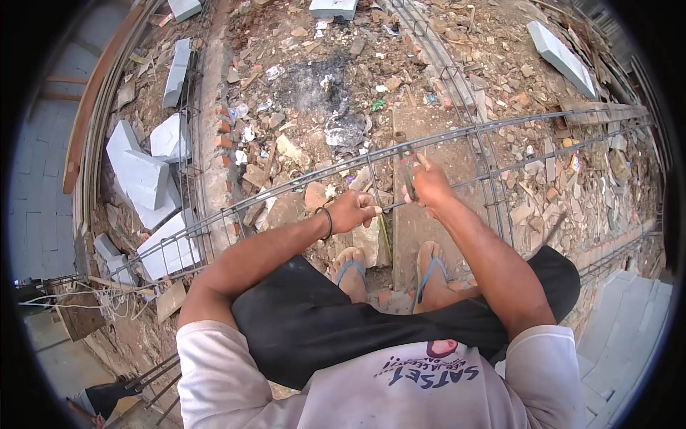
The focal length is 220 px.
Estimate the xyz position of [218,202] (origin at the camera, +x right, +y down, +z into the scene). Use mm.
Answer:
(-455, -66, 685)

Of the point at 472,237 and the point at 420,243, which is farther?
the point at 420,243

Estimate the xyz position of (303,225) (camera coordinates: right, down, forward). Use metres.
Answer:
(-0.074, 0.009, 0.371)

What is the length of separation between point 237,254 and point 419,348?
0.973 ft

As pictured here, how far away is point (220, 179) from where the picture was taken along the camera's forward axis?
0.69 meters

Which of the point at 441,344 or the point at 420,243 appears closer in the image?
the point at 441,344

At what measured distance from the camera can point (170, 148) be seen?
2.140 feet

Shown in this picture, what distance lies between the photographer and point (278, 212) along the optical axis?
2.427 feet

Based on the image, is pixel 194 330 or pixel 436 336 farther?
pixel 436 336

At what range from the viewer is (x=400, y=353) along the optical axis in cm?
25.8

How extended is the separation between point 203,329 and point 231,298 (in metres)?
0.07

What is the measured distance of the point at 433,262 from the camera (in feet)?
2.05

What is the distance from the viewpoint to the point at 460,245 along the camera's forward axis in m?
0.33

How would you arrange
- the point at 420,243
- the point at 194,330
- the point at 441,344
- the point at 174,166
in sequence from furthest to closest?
the point at 174,166 > the point at 420,243 > the point at 441,344 > the point at 194,330

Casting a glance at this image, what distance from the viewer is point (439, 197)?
33.8cm

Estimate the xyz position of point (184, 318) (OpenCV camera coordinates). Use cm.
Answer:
(-20.2, 12.3, 19.8)

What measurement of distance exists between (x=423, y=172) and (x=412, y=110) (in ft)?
1.45

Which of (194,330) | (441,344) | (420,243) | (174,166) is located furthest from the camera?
(174,166)

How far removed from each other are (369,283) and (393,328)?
1.496ft

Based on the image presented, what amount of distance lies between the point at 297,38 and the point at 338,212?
893 millimetres

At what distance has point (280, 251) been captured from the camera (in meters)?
0.34

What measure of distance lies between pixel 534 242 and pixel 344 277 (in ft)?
2.67

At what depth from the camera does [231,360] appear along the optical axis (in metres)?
0.17
